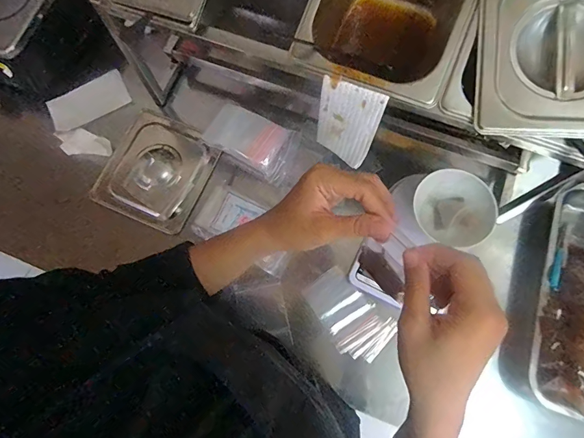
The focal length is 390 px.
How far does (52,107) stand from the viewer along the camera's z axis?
663 millimetres

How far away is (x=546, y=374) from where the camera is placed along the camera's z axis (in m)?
0.487

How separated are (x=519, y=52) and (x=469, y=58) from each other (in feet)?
0.157

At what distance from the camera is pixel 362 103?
1.343 ft

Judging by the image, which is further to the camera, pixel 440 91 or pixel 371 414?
pixel 371 414

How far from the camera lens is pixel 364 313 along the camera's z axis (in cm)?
54.9

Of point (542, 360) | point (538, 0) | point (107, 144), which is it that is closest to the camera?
point (538, 0)

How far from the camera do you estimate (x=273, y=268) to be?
1.833 ft

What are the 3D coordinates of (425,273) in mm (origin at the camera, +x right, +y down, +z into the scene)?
(100, 41, 290)

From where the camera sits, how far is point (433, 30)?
47.8 cm

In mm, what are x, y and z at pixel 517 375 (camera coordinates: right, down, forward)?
(323, 224, 556)

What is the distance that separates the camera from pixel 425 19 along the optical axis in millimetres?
470

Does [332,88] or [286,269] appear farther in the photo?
[286,269]

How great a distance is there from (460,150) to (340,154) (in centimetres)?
21.7

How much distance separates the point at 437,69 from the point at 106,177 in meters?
0.502

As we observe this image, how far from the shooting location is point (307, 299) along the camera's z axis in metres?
0.558

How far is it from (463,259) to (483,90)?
19.7cm

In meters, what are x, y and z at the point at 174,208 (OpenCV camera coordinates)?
(-0.182, -0.016, 0.597)

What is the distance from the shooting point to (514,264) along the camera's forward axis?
591mm

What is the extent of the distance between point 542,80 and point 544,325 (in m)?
0.315

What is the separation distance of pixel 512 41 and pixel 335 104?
18.5 centimetres

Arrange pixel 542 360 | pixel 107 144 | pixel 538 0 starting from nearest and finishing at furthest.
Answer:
pixel 538 0
pixel 542 360
pixel 107 144

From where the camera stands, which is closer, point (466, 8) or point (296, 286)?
point (466, 8)
